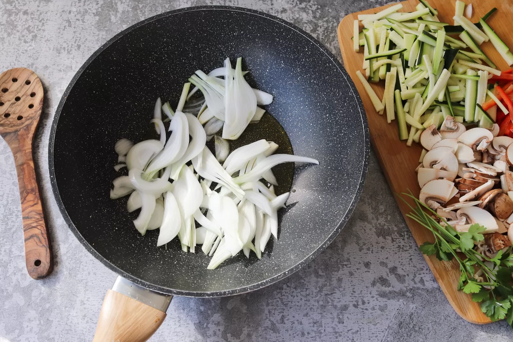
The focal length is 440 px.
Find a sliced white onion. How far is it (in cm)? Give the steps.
Location: (270, 164)
Endpoints: (233, 179), (314, 159)
Apparent size = √((314 − 233)² + (179 − 159)²) = 83 px
True size ≈ 8.1 cm
Distance from the camera = focal length × true size / apparent size = 440 × 8.1 / 83 = 42.9 cm
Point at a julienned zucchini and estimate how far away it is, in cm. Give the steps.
Location: (384, 54)
Endpoints: (365, 58), (405, 49)
Apparent size = √((405 − 365)² + (58 − 49)²) = 41 px
True size ≈ 4.2 cm
Distance from the camera = focal length × true size / apparent size = 440 × 4.2 / 41 = 45.1 cm
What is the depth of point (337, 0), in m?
0.497
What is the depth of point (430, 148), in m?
0.434
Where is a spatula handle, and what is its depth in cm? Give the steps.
Location: (30, 205)
Endpoints: (19, 131), (42, 277)
Apparent size = √((42 − 19)² + (277 − 131)²) = 148 px
True size ≈ 14.2 cm
Distance from the camera = focal length × true size / apparent size = 440 × 14.2 / 148 = 42.2 cm
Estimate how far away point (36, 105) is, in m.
0.447
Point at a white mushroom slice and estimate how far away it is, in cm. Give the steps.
Location: (433, 175)
Endpoints: (417, 176), (456, 174)
Apparent size = √((456 − 417)² + (176 − 174)²) = 39 px
True size ≈ 3.7 cm
Distance from the camera = focal length × true size / apparent size = 440 × 3.7 / 39 = 41.7 cm
